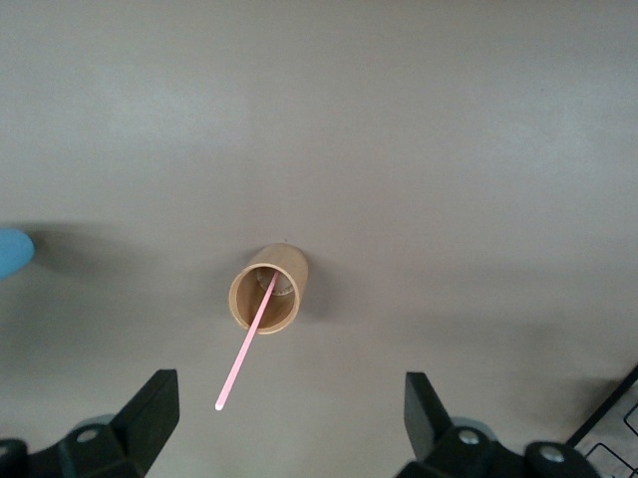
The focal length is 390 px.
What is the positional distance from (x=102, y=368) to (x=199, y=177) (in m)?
0.34

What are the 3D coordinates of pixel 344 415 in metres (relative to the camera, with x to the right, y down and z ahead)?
(0.035, 0.266, 0.582)

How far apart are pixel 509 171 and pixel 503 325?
0.704ft

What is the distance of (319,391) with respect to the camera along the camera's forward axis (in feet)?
1.89

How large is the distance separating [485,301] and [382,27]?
390mm

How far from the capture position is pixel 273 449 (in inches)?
23.60

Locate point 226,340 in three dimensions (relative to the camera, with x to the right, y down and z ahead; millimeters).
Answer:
(-140, 147, 570)

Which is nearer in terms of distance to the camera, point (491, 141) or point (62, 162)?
point (491, 141)

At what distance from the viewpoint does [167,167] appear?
0.53 metres

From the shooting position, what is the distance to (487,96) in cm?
49.1

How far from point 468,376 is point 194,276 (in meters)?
0.42

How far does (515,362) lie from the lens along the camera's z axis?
554 millimetres

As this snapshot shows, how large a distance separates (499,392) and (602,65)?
460 millimetres

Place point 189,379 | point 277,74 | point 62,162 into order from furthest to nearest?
point 189,379 > point 62,162 > point 277,74

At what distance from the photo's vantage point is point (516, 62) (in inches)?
18.96

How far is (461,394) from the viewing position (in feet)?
1.86

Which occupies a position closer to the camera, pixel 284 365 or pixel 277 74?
pixel 277 74

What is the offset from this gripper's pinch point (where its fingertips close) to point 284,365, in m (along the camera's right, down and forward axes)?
(-0.044, 0.127, 0.408)

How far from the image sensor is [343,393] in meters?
0.57

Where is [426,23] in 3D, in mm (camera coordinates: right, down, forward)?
(131, -272, 479)

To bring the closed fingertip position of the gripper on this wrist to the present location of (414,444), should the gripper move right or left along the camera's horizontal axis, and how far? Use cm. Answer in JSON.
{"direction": "right", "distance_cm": 4.3}

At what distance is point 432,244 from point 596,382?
32.0cm

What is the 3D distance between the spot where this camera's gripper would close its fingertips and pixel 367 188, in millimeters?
385

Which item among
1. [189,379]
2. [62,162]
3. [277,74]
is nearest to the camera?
[277,74]

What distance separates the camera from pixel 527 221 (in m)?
0.52

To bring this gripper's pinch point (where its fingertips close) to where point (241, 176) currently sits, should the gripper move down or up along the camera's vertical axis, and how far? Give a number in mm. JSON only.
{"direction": "up", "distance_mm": 147}
